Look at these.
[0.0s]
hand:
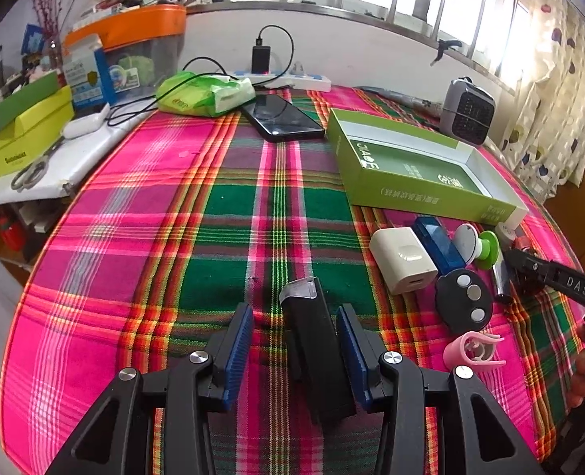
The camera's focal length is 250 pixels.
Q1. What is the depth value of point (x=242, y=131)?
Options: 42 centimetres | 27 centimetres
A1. 27 centimetres

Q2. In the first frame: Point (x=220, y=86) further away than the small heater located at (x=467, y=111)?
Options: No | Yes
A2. No

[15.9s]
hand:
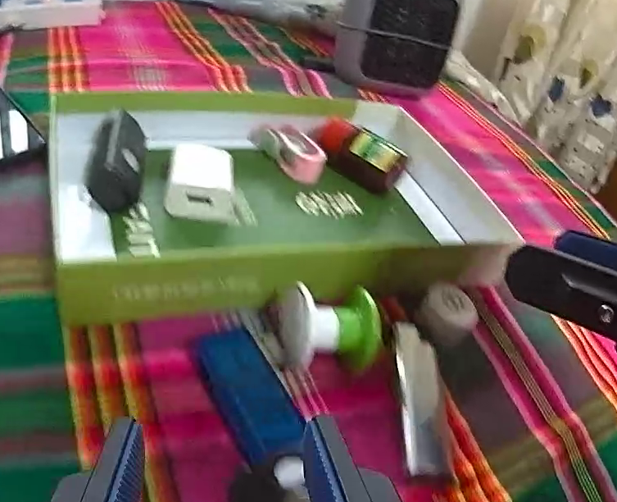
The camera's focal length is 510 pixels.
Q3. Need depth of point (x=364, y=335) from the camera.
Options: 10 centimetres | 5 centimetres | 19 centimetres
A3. 19 centimetres

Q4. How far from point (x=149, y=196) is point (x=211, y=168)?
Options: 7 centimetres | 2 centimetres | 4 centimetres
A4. 4 centimetres

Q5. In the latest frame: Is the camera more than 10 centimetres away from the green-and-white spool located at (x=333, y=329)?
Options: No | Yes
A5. Yes

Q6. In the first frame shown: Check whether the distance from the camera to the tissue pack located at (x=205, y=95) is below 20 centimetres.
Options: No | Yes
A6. No

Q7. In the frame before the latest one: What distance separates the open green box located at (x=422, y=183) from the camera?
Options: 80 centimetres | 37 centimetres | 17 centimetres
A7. 17 centimetres

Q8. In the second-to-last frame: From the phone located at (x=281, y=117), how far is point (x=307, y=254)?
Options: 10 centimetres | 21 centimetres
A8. 21 centimetres

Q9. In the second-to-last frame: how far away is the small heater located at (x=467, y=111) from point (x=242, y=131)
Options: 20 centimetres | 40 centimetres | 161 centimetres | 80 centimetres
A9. 40 centimetres

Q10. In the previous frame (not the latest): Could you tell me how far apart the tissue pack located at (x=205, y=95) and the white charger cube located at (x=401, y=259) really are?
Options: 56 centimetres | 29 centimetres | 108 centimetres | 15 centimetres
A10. 29 centimetres

